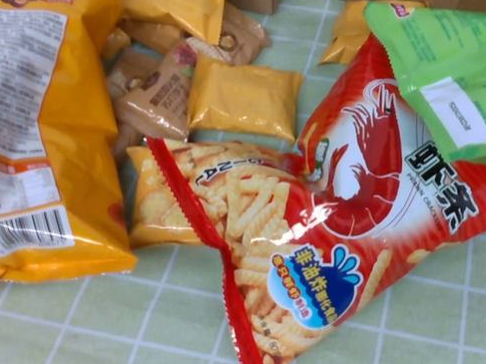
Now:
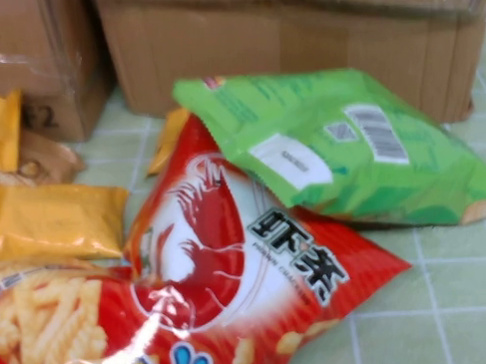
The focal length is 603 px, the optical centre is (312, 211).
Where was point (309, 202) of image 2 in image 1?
[463, 158]
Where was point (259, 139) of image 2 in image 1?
[433, 79]
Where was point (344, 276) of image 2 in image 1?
[475, 211]
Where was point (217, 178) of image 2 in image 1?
[388, 105]
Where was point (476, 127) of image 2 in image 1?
out of view
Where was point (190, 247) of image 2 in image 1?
[358, 171]
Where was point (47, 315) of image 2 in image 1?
[249, 201]
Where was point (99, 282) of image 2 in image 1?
[288, 185]
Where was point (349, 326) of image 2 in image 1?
[468, 244]
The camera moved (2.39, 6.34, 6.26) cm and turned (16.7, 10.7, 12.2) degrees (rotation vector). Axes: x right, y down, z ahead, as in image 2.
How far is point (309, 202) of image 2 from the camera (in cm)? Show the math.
Match in image 1: (463, 158)
Lens distortion: small
Corrected for the turn = (463, 158) rotated by (-16.7, -10.7, -12.2) degrees = (353, 315)
Shift in y = 315 - 202 = 113 px
Pixels from centre = 315 - 211 = 104 px
Depth = (focal length · move down - pixels from centre · move ahead) / shift = (603 · 6.34 - 104 · 6.26) / 113 = (3823.02 - 651.04) / 113 = 3171.98 / 113 = 28.1 cm
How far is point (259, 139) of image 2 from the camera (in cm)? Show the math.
Match in image 1: (433, 79)
Lens distortion: small
Corrected for the turn = (433, 79) rotated by (-16.7, -10.7, -12.2) degrees = (306, 247)
Shift in y = 247 - 139 = 108 px
Pixels from centre = 247 - 211 = 36 px
Depth = (focal length · move down - pixels from centre · move ahead) / shift = (603 · 6.34 - 36 · 6.26) / 108 = (3823.02 - 225.36) / 108 = 3597.66 / 108 = 33.3 cm
